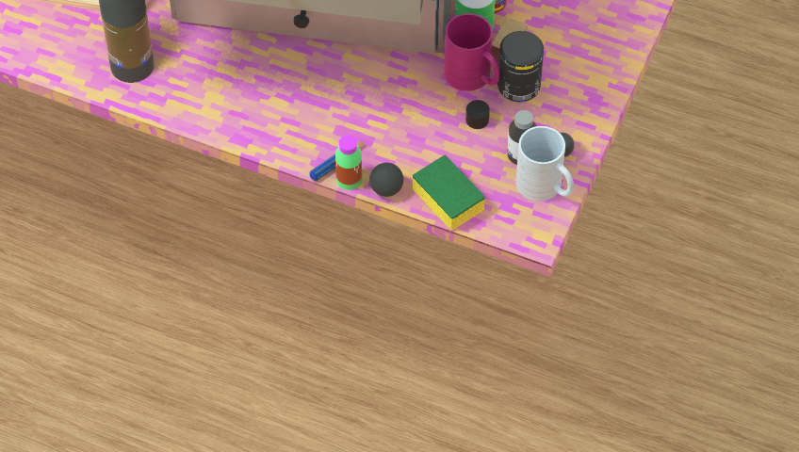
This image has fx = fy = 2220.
Checking: how far is the can at (520,66) from my camera right now? Tell me briefly. I'd estimate 3.72 m.
The mug at (542,165) is how far from the camera? Tell me briefly. The mug at (542,165) sits about 3.61 m away.
How far is the sponge at (448,192) located from the mug at (542,165)? Tell me briefly. 0.16 m or so.
